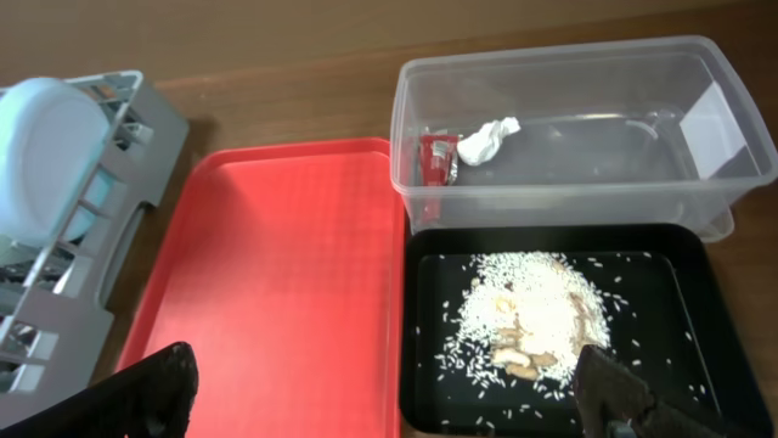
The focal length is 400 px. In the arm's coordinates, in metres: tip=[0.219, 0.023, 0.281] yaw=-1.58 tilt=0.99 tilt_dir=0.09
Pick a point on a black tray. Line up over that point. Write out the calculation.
Black tray: pixel (669, 287)
Spot straight below the gripper: (435, 436)
Gap right in the picture ≈ 0.229 m
Gap up in the picture ≈ 0.123 m
Picture right, in the arm's axes = (cos(yaw), sin(yaw)) = (cos(-1.58), sin(-1.58)) = (-0.009, -1.000)
Picture up, in the arm's axes = (-sin(yaw), cos(yaw)) = (1.000, -0.009)
Move = gap right × picture right + gap up × picture up = 0.229 × (-0.009, -1.000) + 0.123 × (1.000, -0.009) = (0.121, -0.230) m
Goal = tip + move = (0.219, 0.023) + (0.121, -0.230) = (0.340, -0.207) m
Length of the move = √(0.121² + (-0.230)²) = 0.260 m
Lined up before moving (within 0.02 m)? 0.260 ≥ 0.02, so no
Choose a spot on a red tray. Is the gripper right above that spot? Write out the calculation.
Red tray: pixel (274, 290)
Spot straight below the gripper: (435, 436)
Gap right in the picture ≈ -0.171 m
Gap up in the picture ≈ 0.144 m
Picture right, in the arm's axes = (cos(yaw), sin(yaw)) = (cos(-1.58), sin(-1.58)) = (-0.009, -1.000)
Picture up, in the arm's axes = (-sin(yaw), cos(yaw)) = (1.000, -0.009)
Move = gap right × picture right + gap up × picture up = -0.171 × (-0.009, -1.000) + 0.144 × (1.000, -0.009) = (0.146, 0.170) m
Goal = tip + move = (0.219, 0.023) + (0.146, 0.170) = (0.365, 0.193) m
Length of the move = √(0.146² + 0.170²) = 0.224 m
Lined up (within 0.02 m)? 0.224 ≥ 0.02, so no
